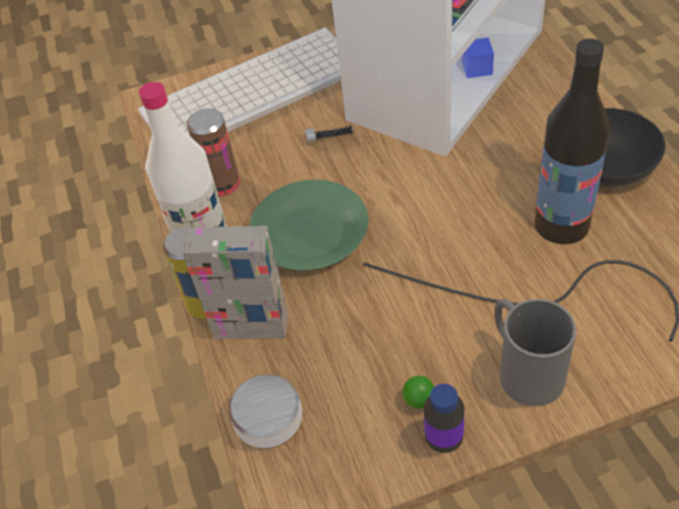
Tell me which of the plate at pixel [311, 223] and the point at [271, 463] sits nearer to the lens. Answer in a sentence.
In the comparison between the plate at pixel [311, 223] and the point at [271, 463], the closer to the camera is the point at [271, 463].

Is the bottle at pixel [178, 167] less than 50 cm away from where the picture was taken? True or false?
false

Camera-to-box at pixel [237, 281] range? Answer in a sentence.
The picture puts the box at pixel [237, 281] at a depth of 102.1 cm.

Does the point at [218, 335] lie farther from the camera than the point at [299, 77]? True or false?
false

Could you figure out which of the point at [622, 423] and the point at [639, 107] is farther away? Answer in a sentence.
Of the two, the point at [622, 423] and the point at [639, 107], the farther is the point at [639, 107].

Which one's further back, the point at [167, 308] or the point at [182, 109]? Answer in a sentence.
In this photo, of the point at [167, 308] and the point at [182, 109], the more distant one is the point at [167, 308].

